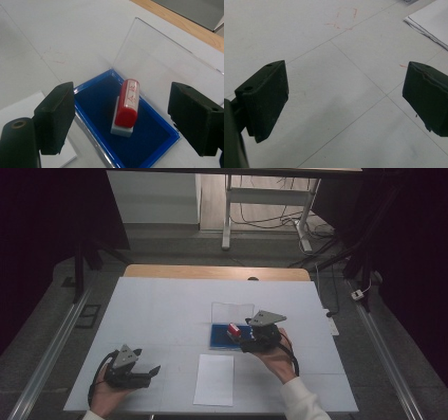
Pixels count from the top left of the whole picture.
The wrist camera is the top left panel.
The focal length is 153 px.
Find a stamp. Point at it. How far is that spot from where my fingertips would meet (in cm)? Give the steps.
Where the fingertips would meet: at (120, 92), depth ≈ 11.2 cm
Stamp: at (127, 103), depth ≈ 14.6 cm
Forward = object depth − fingertip depth = 14.6 − 11.2 = 3.4 cm
Right of the fingertips ≈ 0.9 cm
Down from the fingertips ≈ 1.2 cm
Straight-line distance = √(forward² + right² + down²) = √(3.4² + 0.9² + 1.2²) = 3.7 cm
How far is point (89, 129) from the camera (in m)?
0.178
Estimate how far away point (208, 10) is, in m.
1.347
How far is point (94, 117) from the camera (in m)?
0.187
